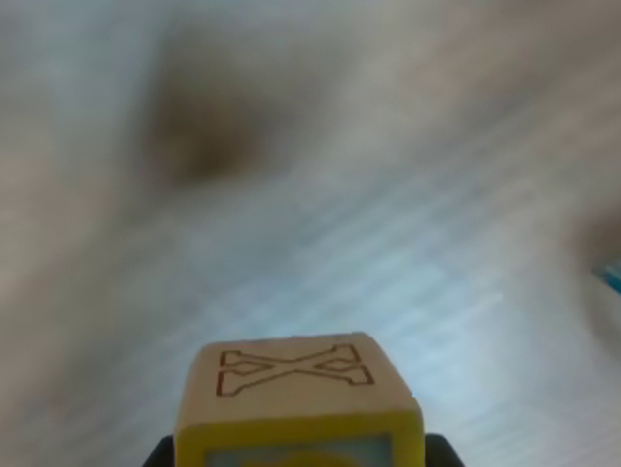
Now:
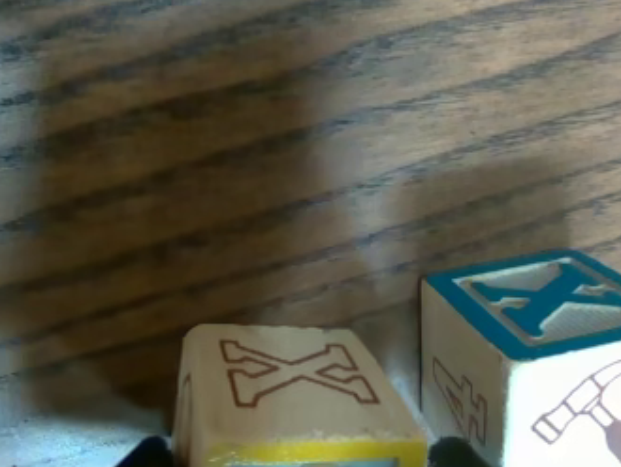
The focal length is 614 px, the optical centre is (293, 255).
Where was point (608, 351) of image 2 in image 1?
out of view
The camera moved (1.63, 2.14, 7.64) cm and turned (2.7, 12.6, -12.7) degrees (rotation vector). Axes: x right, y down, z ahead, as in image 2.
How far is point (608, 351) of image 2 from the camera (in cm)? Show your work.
Match in image 1: out of view, so can't triangulate
Estimated depth ~ 8.2 cm
